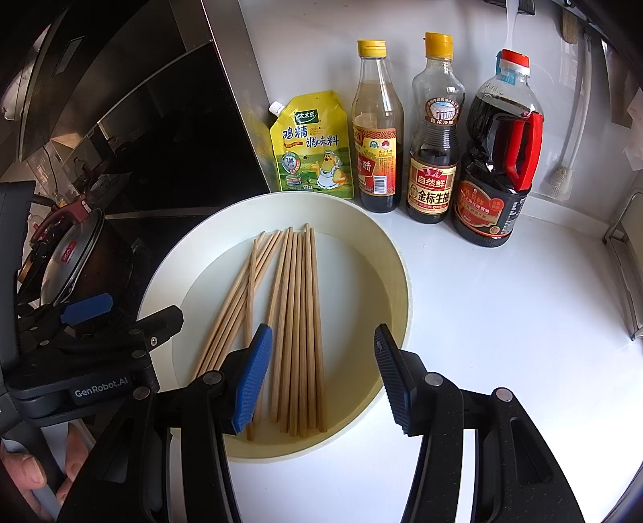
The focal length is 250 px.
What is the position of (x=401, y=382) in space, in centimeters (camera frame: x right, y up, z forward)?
(2.6, -3.7, 7.4)

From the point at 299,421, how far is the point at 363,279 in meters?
0.16

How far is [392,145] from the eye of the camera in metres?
0.26

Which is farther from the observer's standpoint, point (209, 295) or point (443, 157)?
point (209, 295)

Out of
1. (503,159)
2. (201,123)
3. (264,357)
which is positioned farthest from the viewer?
(201,123)

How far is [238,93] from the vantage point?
246mm

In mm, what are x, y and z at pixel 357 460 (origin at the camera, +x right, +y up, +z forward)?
(32, -174, 180)

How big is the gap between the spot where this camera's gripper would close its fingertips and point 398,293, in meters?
0.11

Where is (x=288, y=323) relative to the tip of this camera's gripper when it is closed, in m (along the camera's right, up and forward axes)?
(-0.036, -0.014, 0.118)

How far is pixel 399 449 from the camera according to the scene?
0.18 meters

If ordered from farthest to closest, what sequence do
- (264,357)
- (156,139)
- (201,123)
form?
(156,139)
(201,123)
(264,357)

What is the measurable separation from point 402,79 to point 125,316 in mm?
495

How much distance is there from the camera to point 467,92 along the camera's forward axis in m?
0.21

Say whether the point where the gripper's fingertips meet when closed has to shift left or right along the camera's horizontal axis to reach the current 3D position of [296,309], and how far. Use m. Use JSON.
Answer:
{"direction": "left", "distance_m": 0.029}

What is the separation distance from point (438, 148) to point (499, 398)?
0.901 feet

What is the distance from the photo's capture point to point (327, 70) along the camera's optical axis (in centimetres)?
25.5

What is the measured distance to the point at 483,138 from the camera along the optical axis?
0.19m

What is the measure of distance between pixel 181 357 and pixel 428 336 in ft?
0.93

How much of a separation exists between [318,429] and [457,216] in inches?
12.13

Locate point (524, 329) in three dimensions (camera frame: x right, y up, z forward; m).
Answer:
(0.241, -0.067, 0.216)

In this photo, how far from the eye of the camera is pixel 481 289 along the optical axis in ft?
0.85

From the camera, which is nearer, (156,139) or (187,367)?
(187,367)

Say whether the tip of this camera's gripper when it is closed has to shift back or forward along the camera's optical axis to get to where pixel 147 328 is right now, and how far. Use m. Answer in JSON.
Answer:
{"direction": "back", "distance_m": 0.019}

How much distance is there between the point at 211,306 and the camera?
281mm

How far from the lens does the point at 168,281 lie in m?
0.27

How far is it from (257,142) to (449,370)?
381mm

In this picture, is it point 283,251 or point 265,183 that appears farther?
point 265,183
